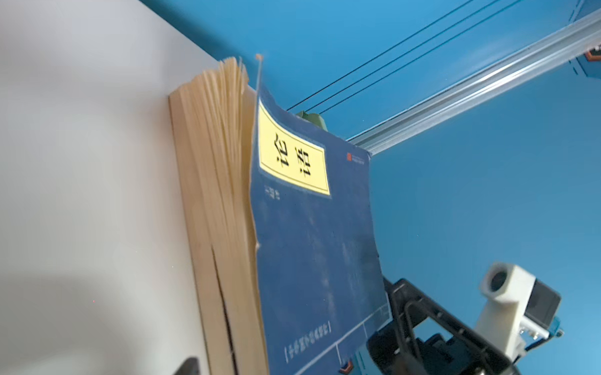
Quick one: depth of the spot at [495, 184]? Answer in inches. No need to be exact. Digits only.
26
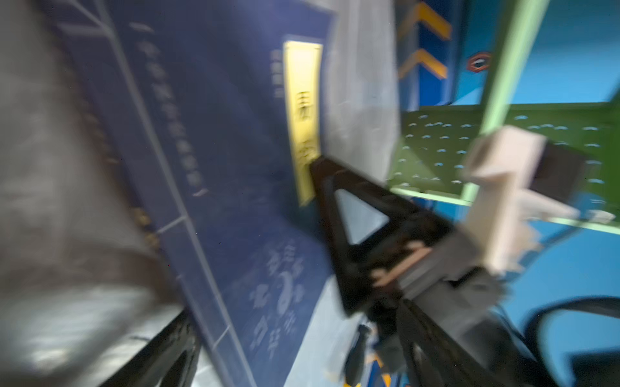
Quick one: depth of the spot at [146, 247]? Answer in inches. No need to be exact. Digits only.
3
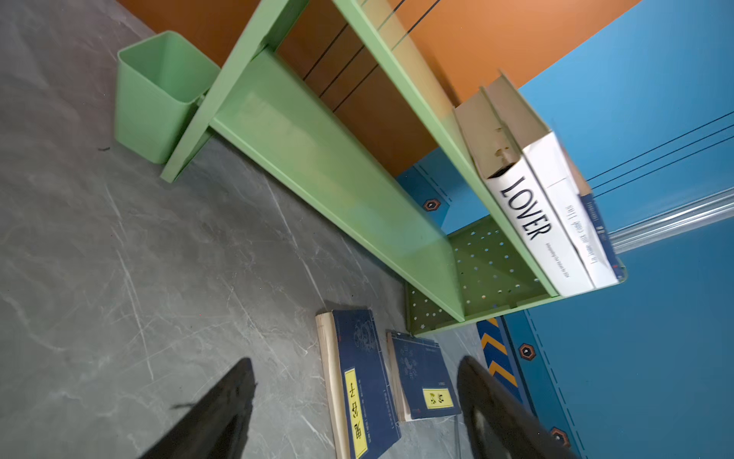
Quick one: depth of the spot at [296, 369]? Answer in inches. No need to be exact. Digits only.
13
